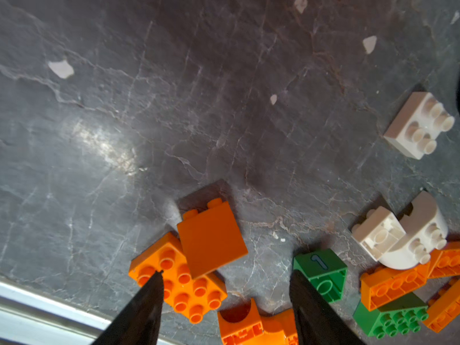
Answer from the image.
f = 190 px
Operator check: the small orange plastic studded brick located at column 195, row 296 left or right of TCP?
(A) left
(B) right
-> A
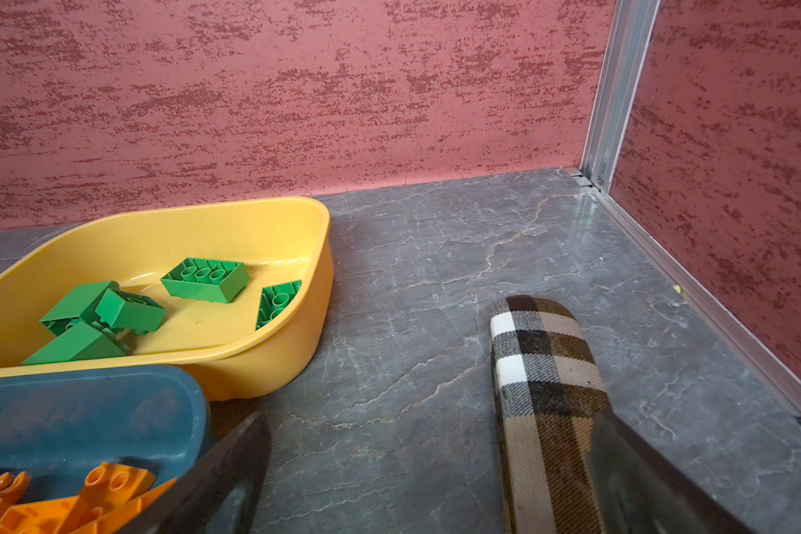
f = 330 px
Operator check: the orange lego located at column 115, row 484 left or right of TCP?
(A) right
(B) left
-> B
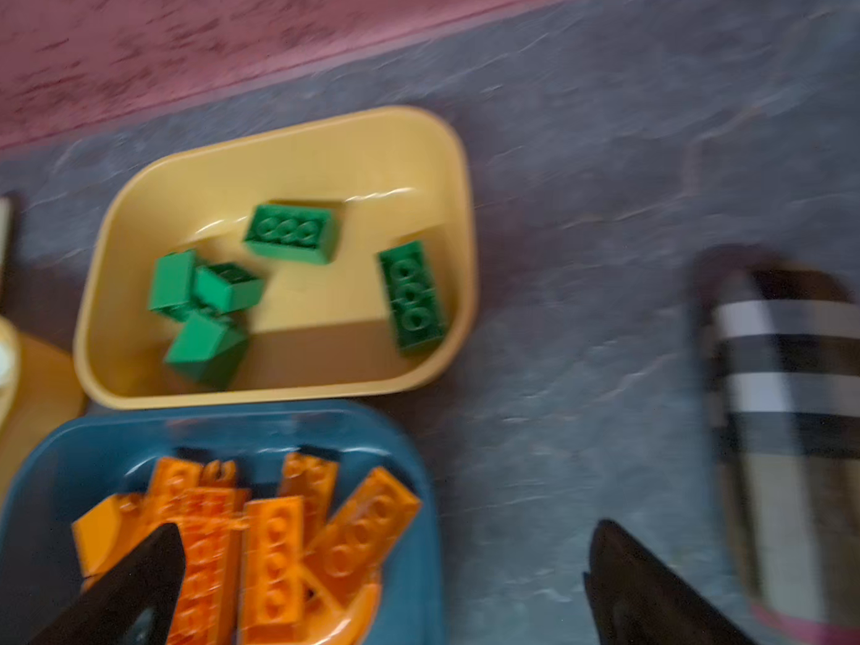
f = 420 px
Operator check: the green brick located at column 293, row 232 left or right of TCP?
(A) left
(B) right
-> A
